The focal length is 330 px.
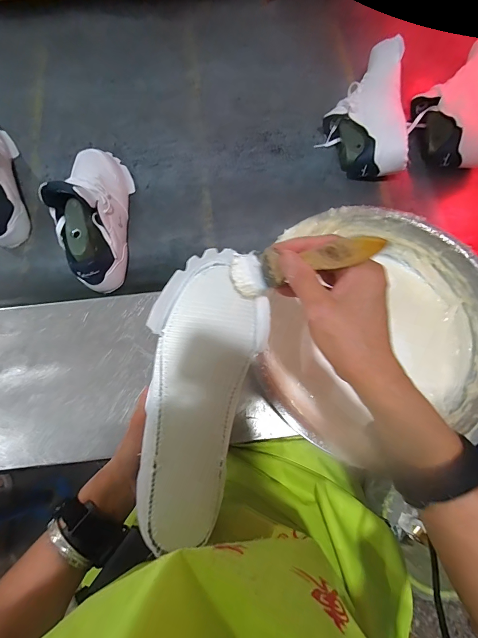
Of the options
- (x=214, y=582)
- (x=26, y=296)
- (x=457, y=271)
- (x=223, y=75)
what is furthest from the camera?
(x=223, y=75)

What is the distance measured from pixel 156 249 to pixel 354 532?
517 mm

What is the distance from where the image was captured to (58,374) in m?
0.502

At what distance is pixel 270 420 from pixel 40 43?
932mm

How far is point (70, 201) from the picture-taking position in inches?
19.62

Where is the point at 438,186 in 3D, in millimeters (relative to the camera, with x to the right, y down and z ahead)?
(381, -252, 629)

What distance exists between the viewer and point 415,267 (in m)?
0.497

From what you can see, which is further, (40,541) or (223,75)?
(223,75)

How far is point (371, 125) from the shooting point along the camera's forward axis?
56.7 centimetres

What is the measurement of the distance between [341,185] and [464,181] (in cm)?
23.3

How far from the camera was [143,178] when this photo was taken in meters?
0.629

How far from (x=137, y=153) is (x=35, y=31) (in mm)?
417

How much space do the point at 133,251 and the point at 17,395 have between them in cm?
29.1

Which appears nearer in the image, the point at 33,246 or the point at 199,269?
the point at 199,269

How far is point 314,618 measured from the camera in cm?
18.6

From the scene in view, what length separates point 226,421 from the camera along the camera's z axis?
1.046ft

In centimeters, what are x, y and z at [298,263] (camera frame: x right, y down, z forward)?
(4.7, -4.4, 25.9)

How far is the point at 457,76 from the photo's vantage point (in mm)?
615

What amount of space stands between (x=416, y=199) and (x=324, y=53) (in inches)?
15.50

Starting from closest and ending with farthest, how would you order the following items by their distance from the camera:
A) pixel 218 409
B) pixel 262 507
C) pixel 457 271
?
pixel 218 409
pixel 262 507
pixel 457 271

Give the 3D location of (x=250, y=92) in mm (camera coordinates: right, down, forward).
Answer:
(23, -471, 686)

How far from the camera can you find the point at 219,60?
71.4 cm

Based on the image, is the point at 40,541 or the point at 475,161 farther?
the point at 475,161
